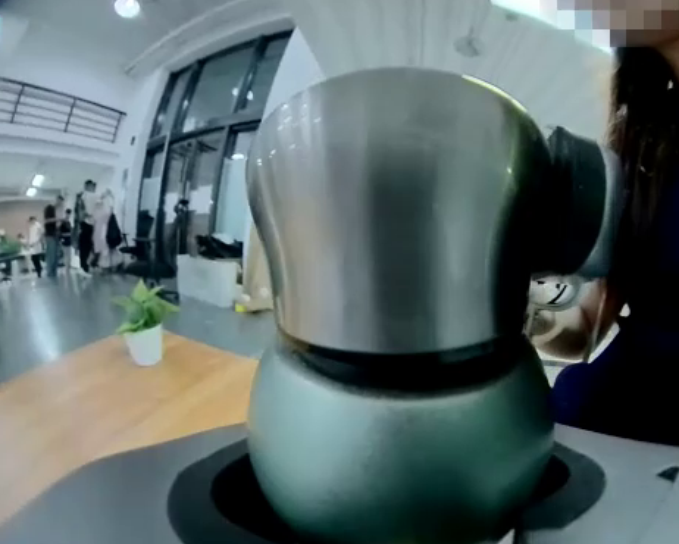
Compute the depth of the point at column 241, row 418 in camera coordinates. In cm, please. 35.7 cm
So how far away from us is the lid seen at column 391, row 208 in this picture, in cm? 4.8 cm
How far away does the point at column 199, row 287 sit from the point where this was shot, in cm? 277.2 cm
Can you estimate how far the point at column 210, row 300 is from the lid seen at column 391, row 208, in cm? 313.9 cm
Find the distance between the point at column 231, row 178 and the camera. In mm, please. 3393 mm
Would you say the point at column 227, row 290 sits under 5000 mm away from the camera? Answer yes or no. yes
